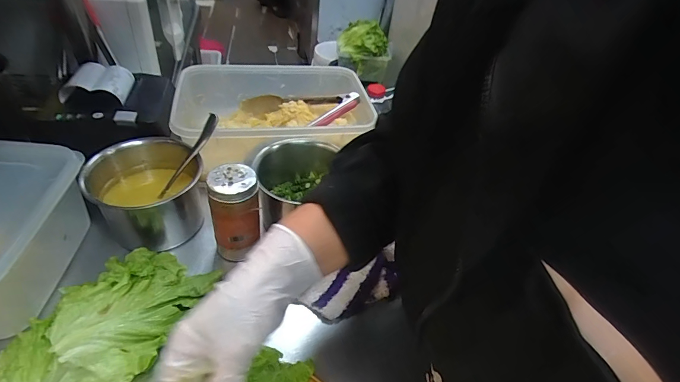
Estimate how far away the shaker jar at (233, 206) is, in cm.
46.0
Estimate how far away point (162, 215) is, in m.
0.44
